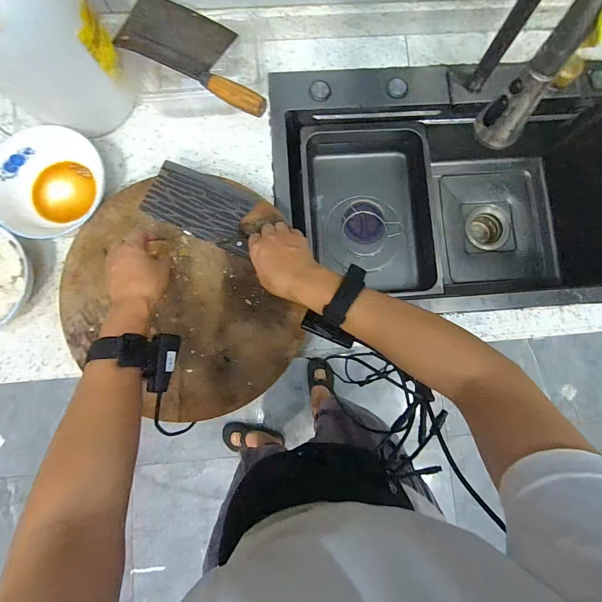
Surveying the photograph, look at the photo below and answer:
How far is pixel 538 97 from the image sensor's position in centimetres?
32.5

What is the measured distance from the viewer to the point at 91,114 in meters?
0.560

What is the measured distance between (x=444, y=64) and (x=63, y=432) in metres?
0.778

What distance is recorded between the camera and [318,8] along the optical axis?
551 millimetres

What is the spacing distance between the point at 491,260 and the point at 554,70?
0.577 meters

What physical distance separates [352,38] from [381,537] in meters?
0.748

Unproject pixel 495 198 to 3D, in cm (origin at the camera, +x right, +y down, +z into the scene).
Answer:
(48.8, -25.8, 80.1)

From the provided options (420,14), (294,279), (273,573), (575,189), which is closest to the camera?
(273,573)

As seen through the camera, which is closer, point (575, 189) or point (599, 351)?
point (575, 189)

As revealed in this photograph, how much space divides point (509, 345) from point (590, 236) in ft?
2.768

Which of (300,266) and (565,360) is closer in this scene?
(300,266)

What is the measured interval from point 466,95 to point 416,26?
0.508 feet

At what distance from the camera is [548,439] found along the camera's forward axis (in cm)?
26.4

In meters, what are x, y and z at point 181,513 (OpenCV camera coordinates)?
(-0.429, 0.767, 1.306)

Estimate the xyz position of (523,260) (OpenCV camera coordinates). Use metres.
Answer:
(0.546, -0.101, 0.788)

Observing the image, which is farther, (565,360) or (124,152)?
(565,360)

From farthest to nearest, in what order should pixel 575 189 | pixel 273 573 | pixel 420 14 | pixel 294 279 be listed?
1. pixel 575 189
2. pixel 420 14
3. pixel 294 279
4. pixel 273 573

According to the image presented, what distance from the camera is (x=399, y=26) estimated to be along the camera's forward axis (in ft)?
1.895

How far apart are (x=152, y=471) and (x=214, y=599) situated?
49.72 inches

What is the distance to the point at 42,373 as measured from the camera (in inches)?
22.47

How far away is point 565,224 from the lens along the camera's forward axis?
0.742m

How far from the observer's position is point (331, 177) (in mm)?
678

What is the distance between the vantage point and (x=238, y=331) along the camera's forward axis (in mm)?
517
